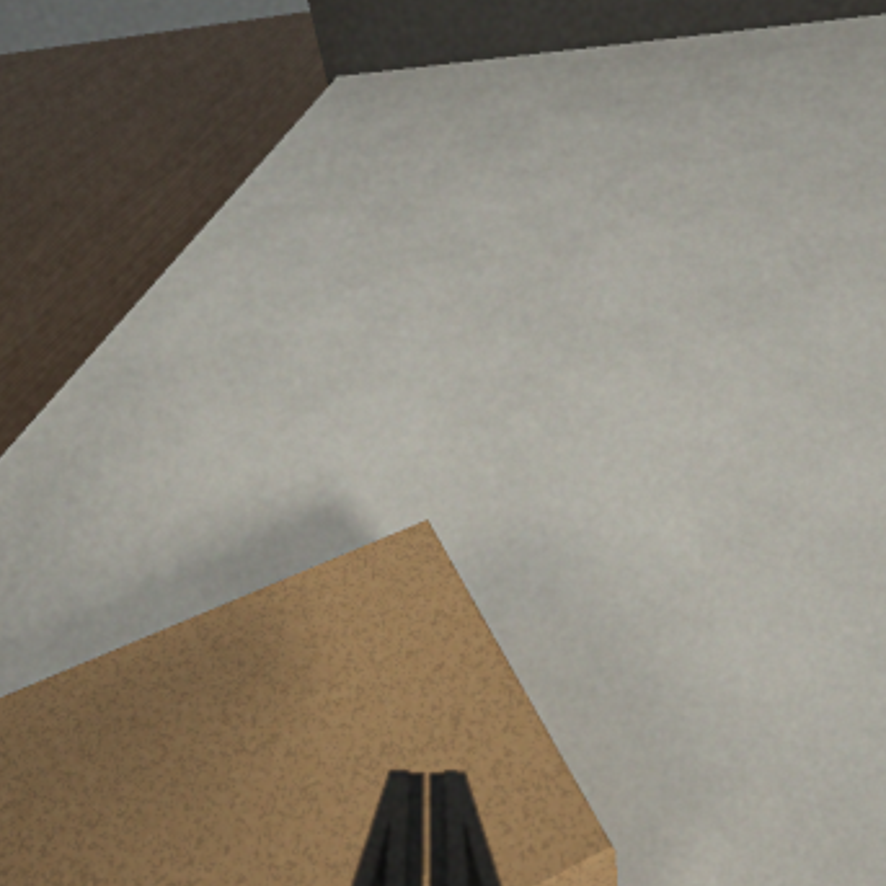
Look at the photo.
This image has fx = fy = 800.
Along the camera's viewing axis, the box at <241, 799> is 0.173 m out.
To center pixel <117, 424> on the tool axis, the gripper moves 0.152 m to the left and 0.010 m up.
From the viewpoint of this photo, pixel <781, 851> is 0.199 m away.
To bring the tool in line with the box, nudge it left.
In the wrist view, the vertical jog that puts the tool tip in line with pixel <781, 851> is 0.066 m down.
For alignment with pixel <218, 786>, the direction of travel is left.
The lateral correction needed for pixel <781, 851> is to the right.
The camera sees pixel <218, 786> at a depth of 0.176 m.
